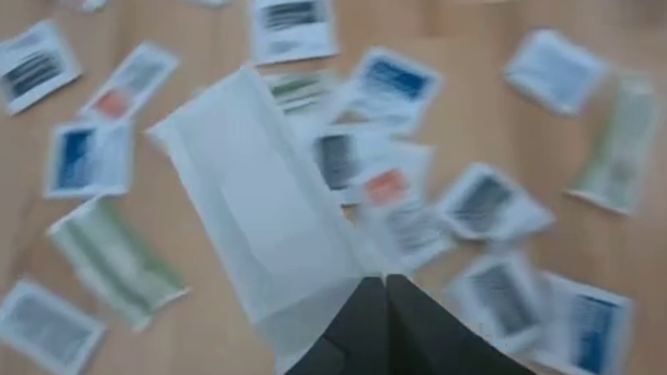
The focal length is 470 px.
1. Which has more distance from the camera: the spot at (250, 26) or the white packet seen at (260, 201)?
spot at (250, 26)
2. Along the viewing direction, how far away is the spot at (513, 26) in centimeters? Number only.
31.4
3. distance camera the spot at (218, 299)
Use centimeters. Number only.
25.2
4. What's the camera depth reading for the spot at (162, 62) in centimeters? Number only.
31.1
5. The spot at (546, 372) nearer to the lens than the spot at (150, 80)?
Yep
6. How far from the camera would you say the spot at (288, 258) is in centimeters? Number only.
11.4
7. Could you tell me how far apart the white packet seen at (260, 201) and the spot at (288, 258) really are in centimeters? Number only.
1.7
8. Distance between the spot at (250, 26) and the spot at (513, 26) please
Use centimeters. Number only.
17.5
